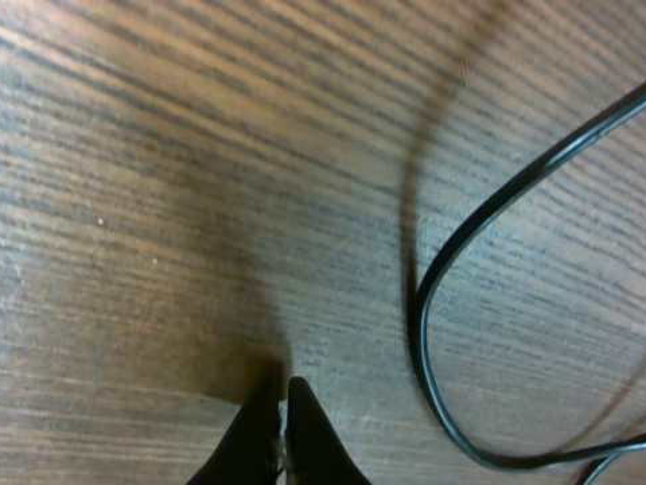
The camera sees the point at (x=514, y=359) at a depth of 124 mm.
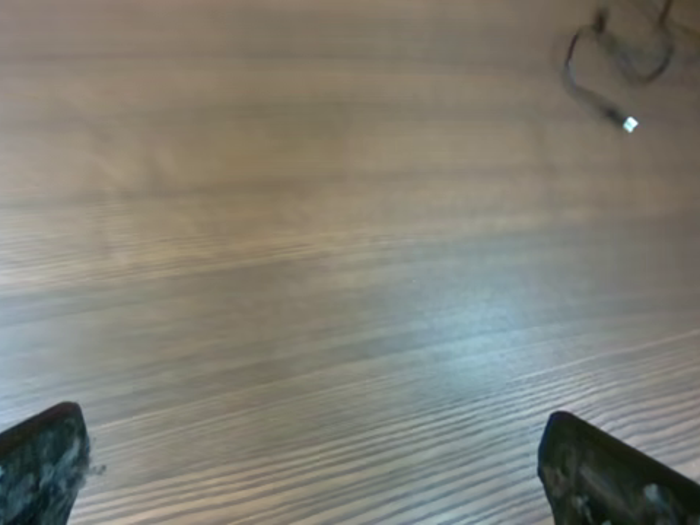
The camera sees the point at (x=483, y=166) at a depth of 399 mm.
